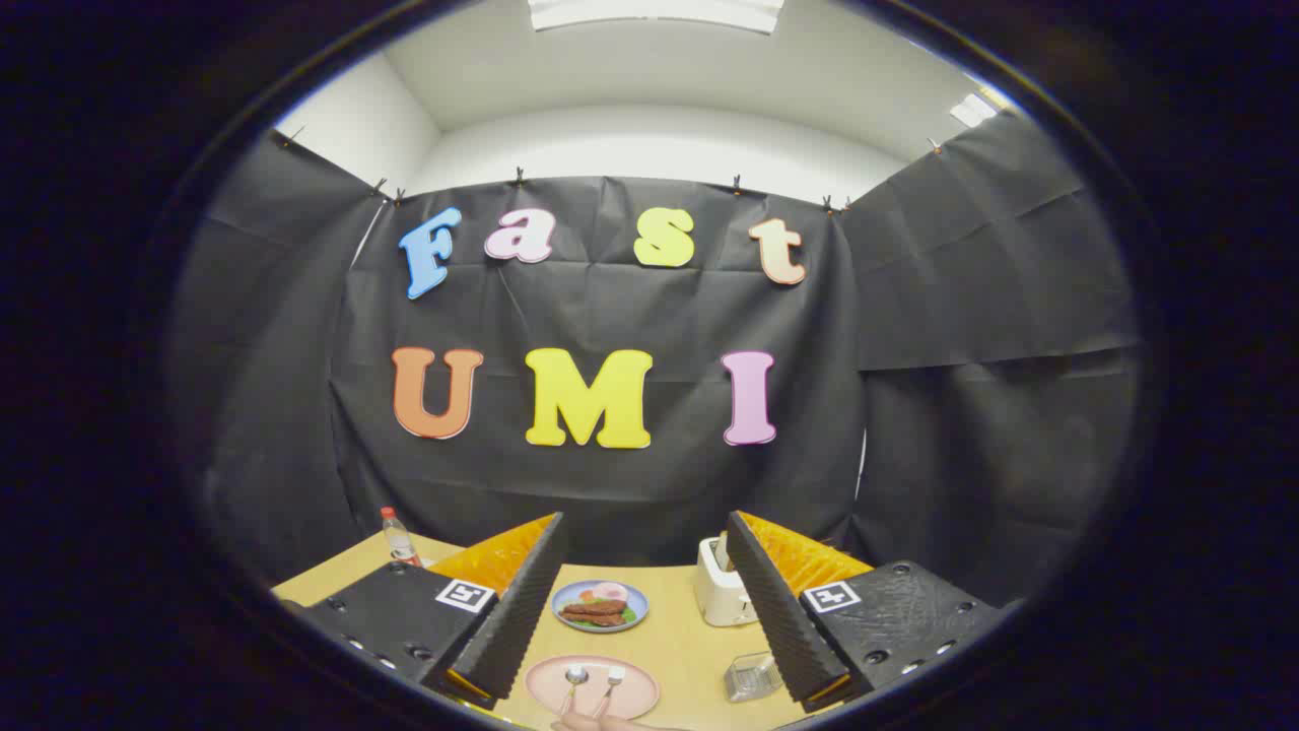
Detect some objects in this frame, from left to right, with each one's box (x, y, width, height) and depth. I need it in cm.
1. orange letter: [392, 347, 91, 92], 78.2 cm
2. blue letter: [399, 207, 63, 93], 83.6 cm
3. pink letter: [484, 209, 72, 54], 89.8 cm
4. yellow letter: [526, 348, 127, 101], 87.8 cm
5. yellow letter: [633, 207, 61, 60], 97.6 cm
6. white toaster: [694, 532, 63, 94], 42.5 cm
7. pink letter: [721, 351, 55, 95], 90.4 cm
8. orange letter: [749, 218, 57, 67], 103.0 cm

